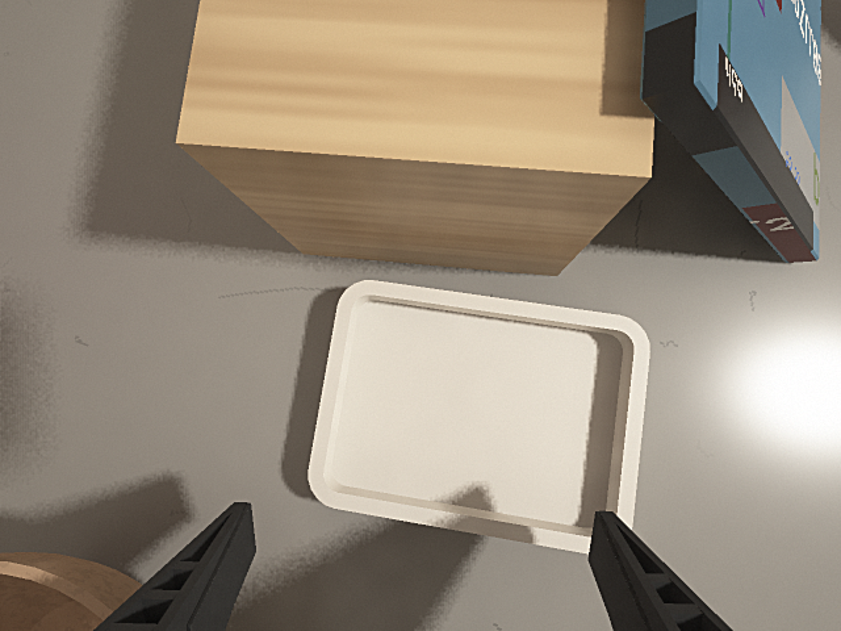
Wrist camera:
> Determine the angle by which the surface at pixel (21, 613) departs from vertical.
40°.
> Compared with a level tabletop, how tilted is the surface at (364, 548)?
0°.
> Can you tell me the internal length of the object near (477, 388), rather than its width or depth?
6.6 centimeters.
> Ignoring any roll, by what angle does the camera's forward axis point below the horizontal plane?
82°.
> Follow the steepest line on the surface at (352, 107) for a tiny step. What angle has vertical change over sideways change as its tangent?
0°.
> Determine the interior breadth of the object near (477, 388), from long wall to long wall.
4.6 centimeters.
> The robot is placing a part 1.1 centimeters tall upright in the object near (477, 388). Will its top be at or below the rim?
No.
